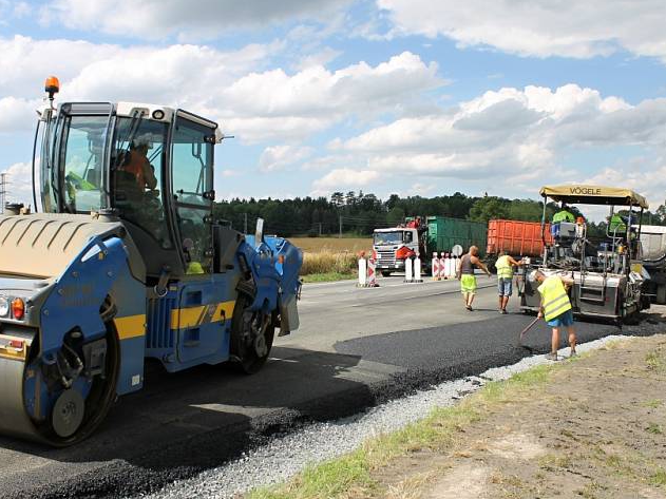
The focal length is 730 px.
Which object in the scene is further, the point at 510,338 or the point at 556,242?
the point at 556,242

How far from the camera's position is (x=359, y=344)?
10420 millimetres

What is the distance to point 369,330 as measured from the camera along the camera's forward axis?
471 inches

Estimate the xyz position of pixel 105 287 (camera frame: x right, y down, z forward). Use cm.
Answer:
(-160, 27, 513)

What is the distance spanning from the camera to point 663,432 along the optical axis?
6688mm

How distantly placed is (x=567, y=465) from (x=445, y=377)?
3626mm

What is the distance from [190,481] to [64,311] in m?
1.44

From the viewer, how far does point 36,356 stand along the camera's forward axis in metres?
4.67

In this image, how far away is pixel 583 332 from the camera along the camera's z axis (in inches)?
529

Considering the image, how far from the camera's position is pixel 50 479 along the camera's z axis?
14.8 feet

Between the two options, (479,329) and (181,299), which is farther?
(479,329)

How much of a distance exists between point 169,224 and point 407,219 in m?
30.0

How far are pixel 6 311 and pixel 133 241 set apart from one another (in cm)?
174

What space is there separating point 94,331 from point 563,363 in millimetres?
7110

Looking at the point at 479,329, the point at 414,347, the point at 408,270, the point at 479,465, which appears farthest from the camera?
the point at 408,270

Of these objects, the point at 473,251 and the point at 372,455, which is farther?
the point at 473,251

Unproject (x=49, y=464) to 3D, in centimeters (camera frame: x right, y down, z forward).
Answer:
(-185, 140, 475)

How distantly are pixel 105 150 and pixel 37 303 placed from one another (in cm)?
197

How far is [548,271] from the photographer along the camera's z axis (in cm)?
1463

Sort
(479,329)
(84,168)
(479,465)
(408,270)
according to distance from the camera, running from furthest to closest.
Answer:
(408,270) > (479,329) > (84,168) > (479,465)

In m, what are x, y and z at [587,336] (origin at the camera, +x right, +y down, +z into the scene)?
(4.60, 1.57, 13.18)

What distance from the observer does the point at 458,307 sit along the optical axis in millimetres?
17161

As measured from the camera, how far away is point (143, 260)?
20.0 ft
